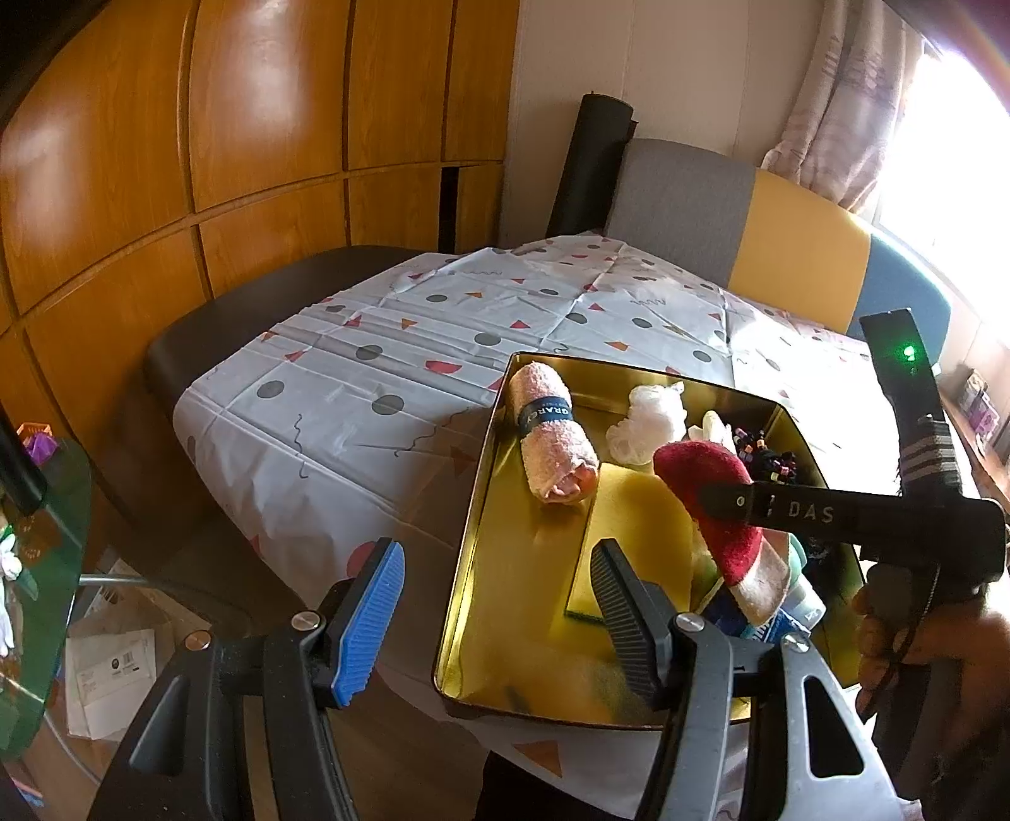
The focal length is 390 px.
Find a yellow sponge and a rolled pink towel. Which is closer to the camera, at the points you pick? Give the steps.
Yellow sponge: at (638, 525), depth ~ 22.4 cm
Rolled pink towel: at (556, 443), depth ~ 25.4 cm
Compare the depths: 22.4 < 25.4
Closer to the camera: yellow sponge
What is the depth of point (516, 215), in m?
1.35
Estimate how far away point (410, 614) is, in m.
0.21
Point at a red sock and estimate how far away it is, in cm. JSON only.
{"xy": [728, 539], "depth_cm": 18.2}
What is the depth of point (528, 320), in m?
0.49
